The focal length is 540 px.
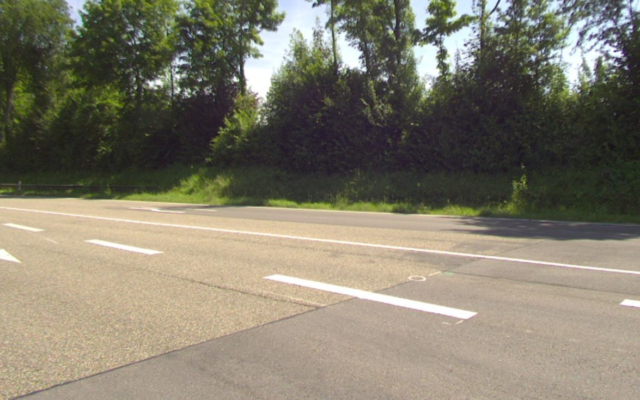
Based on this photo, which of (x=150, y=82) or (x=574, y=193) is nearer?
(x=574, y=193)

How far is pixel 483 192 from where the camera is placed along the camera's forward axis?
19273 mm

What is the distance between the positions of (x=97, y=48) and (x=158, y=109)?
5.46m

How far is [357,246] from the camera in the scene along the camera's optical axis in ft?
32.1

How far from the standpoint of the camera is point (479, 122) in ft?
69.6

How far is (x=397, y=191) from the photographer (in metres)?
21.9

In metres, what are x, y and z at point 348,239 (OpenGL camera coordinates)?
(0.57, -0.75, -10.70)

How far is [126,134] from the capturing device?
4107 cm

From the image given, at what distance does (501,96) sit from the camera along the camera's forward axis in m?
20.1

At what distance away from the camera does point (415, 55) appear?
24142 millimetres

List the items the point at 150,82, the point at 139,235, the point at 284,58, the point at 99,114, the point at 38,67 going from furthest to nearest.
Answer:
1. the point at 38,67
2. the point at 99,114
3. the point at 150,82
4. the point at 284,58
5. the point at 139,235

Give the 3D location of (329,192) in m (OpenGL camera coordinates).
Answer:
(0.47, 0.32, -23.88)

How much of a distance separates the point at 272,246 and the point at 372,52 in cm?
1664

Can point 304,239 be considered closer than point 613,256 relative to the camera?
No

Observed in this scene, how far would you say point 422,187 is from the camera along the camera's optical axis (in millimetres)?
20873

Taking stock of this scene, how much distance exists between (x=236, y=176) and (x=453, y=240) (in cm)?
2103

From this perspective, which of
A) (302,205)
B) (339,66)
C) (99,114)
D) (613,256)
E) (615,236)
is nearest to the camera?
(613,256)

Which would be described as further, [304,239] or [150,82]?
[150,82]

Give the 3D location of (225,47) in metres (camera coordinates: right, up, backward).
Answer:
(-6.55, 10.29, -37.41)

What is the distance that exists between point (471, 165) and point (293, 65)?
1310cm

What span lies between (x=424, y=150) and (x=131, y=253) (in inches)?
571

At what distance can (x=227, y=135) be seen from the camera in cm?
3432

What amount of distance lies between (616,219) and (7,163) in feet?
178
